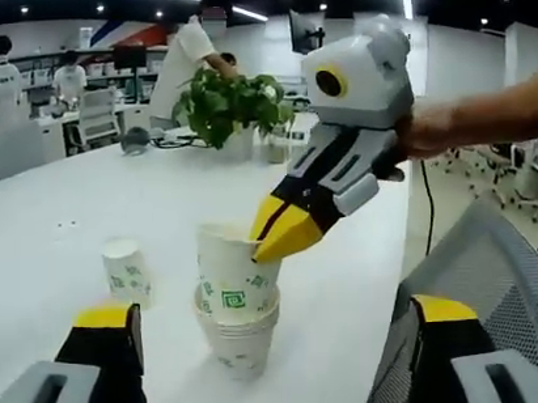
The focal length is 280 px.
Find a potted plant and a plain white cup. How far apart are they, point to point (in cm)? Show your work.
Potted plant: at (223, 110), depth: about 77.9 cm
Plain white cup: at (130, 283), depth: about 28.3 cm
Difference across the image: about 31.6 cm
Depth difference = 77.9 - 28.3 = 49.6 cm
Total distance = sqrt(difference across the image^2 + depth difference^2) = sqrt(31.6^2 + 49.6^2) = 58.8 cm
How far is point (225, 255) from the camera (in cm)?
18.2
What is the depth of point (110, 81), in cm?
448.4
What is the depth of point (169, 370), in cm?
22.1
